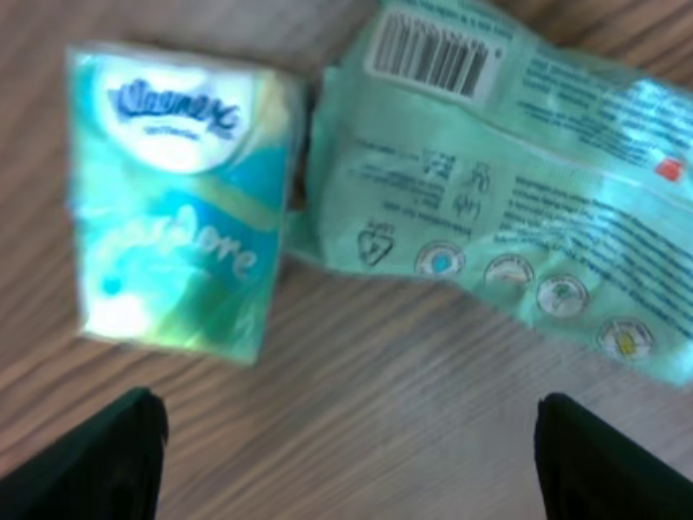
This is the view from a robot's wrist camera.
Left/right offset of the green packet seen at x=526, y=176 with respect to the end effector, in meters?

0.039 m right

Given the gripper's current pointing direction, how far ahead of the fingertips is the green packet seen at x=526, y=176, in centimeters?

4.8 cm

